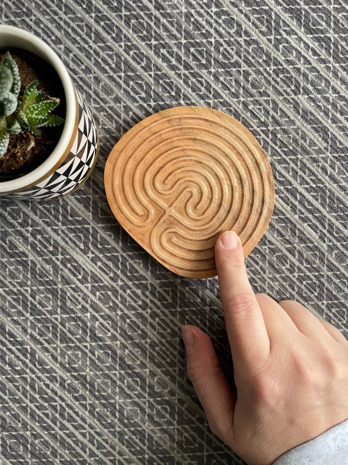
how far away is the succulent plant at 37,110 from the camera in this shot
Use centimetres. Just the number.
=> 24.7
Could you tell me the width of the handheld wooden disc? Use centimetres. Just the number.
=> 10.7
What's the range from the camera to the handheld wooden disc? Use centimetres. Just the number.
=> 33.1
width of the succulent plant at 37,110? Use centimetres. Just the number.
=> 2.6
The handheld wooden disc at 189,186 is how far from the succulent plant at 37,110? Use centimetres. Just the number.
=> 11.9
